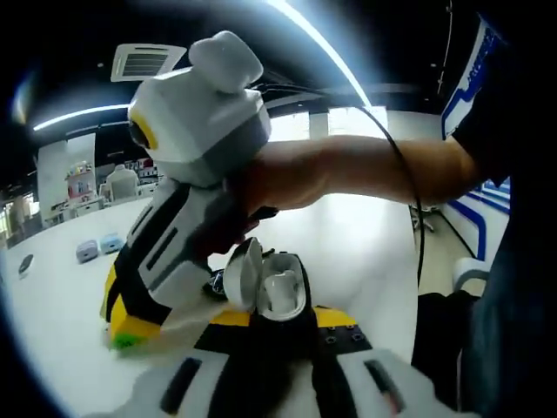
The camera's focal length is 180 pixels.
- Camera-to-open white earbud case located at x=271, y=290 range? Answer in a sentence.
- The camera is 9.8 centimetres from the open white earbud case located at x=271, y=290.
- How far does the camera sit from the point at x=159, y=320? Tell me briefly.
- Depth: 7.7 centimetres.
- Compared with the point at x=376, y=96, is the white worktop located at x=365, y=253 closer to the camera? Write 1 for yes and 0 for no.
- 1
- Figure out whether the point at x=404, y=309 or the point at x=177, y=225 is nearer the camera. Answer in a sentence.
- The point at x=177, y=225 is closer to the camera.
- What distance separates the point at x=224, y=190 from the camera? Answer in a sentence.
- Its depth is about 8.6 centimetres.
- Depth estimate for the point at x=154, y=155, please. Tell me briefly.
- 7.9 centimetres, roughly.
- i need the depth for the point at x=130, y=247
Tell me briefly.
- Roughly 9.3 centimetres from the viewpoint.
